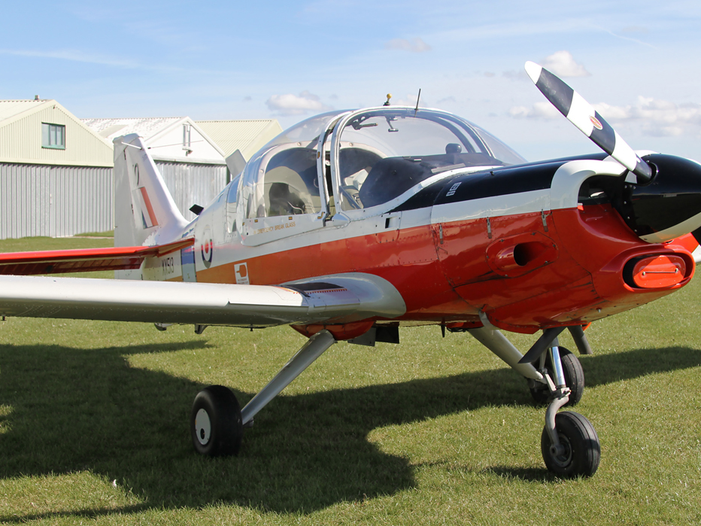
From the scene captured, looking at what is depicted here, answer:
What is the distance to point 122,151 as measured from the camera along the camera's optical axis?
976 centimetres

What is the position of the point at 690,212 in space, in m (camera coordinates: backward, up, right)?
(-3.59, 0.27, 1.83)

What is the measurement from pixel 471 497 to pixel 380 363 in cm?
424

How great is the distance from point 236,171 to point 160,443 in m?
3.23

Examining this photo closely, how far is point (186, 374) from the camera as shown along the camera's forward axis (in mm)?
8008

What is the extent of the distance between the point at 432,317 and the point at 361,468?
1.22 m

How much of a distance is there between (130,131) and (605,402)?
38282mm

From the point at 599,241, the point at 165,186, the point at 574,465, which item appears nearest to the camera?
the point at 599,241

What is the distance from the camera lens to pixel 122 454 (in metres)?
5.28

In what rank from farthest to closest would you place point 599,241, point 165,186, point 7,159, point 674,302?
point 7,159 → point 674,302 → point 165,186 → point 599,241

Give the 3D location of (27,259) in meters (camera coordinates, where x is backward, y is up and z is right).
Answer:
(-6.90, 0.04, -3.23)

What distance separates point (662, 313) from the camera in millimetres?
11497

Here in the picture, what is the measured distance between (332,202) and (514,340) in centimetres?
571

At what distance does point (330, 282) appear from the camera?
16.9ft

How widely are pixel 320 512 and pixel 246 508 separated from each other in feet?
1.56

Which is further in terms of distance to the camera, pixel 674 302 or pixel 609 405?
pixel 674 302

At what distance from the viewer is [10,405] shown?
21.8 feet

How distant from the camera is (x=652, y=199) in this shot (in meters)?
3.63

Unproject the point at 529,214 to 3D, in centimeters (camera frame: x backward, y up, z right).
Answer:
(-391, 28, 104)

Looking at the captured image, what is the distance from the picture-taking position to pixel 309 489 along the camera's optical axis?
4.44 metres

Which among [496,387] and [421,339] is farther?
[421,339]

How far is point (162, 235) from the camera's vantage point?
337 inches

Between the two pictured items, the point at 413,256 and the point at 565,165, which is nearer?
the point at 565,165
